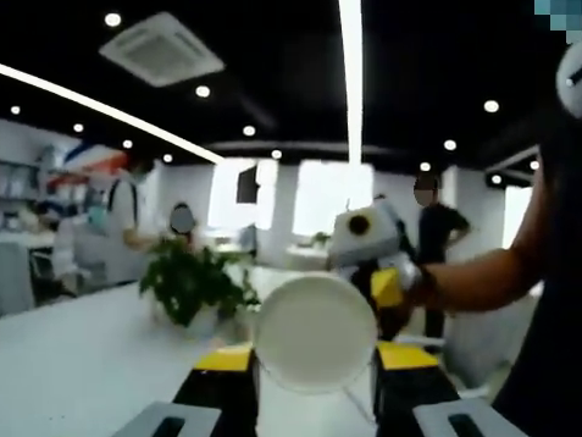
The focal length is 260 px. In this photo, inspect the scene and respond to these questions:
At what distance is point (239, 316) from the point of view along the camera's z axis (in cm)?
79.3

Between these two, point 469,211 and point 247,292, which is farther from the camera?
point 469,211

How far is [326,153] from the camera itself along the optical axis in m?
5.509

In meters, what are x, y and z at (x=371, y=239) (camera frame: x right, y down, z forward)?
(0.087, 0.023, 0.273)

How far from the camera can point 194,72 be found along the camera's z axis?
2069mm

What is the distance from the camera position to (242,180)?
2401 millimetres

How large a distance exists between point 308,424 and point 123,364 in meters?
0.482

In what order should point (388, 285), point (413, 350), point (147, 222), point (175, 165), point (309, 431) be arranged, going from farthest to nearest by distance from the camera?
point (175, 165), point (147, 222), point (309, 431), point (388, 285), point (413, 350)

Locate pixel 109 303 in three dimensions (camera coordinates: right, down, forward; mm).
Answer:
(-776, 338, 859)

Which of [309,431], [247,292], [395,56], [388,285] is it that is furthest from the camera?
[395,56]

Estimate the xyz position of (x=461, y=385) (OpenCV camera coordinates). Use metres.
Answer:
(0.854, 0.830, 0.898)

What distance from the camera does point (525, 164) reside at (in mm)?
3439

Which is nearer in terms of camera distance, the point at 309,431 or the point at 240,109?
the point at 309,431

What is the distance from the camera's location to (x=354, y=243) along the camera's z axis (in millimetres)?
277

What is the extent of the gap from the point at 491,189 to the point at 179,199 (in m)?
6.798

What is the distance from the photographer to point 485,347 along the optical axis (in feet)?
2.846

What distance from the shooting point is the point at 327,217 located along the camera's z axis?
17.575 ft

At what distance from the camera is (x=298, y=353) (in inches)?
3.75

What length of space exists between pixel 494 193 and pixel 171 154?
7137 millimetres

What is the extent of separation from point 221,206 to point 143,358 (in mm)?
5383

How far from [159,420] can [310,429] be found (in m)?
0.490

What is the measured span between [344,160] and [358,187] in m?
0.651

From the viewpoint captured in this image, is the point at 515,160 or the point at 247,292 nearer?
the point at 247,292
